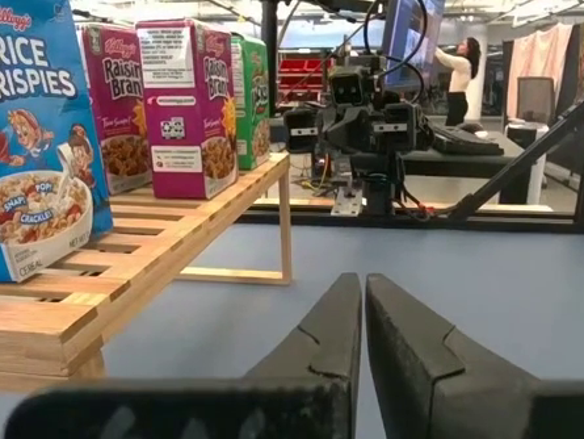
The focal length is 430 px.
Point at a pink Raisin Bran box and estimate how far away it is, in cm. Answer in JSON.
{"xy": [184, 47], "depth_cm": 27.4}
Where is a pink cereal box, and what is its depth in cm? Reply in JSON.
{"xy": [108, 41], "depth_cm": 30.4}
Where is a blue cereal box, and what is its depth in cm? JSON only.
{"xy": [3, 188], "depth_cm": 16.9}
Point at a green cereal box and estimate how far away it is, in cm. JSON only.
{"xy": [248, 47], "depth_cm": 38.7}
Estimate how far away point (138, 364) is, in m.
0.399
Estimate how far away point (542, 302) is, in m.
0.505
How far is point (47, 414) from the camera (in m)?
0.036
